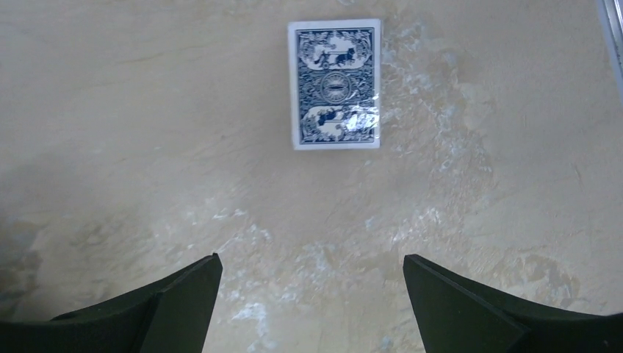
the surface at (294,193) depth from viewpoint ... 0.267 m
range the surface at (513,73) to the surface at (377,165) ... 0.124 m
depth reading for the surface at (273,55) ... 0.244 m
the surface at (377,165) z distance from camera ... 0.260 m
